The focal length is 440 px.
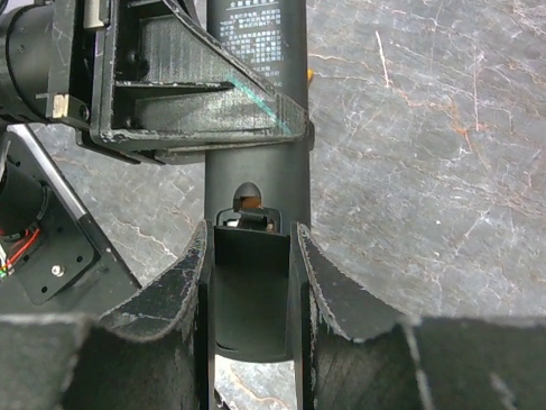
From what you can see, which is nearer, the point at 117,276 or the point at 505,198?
the point at 505,198

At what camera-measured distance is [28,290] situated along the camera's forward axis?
1.286 feet

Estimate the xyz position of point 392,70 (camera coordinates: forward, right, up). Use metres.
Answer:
(0.418, 0.115, 0.130)

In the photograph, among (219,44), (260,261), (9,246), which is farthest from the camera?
(9,246)

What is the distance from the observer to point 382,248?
0.359 m

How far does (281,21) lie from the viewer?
0.184 m

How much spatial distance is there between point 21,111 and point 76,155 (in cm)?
24.8

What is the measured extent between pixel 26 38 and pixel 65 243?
0.250m

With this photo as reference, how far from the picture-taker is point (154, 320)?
7.5 centimetres

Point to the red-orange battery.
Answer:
[252,206]

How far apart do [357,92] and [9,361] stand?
1.359 ft

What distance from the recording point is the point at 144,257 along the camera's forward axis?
394mm

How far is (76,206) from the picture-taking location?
0.426m

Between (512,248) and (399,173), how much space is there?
10.4 centimetres

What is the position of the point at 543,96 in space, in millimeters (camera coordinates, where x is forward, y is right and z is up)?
(381, 236, 95)

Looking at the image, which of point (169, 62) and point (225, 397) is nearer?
point (169, 62)

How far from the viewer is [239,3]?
0.189m

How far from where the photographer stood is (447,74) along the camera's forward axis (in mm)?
405
